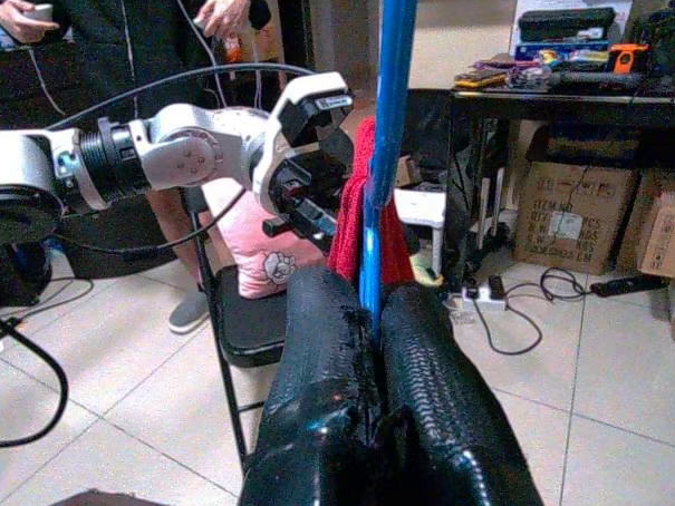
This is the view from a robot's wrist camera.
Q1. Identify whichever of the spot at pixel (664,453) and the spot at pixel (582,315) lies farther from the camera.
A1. The spot at pixel (582,315).

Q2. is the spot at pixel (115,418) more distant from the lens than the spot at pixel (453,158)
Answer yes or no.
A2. No.

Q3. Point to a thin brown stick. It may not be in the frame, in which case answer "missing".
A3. missing

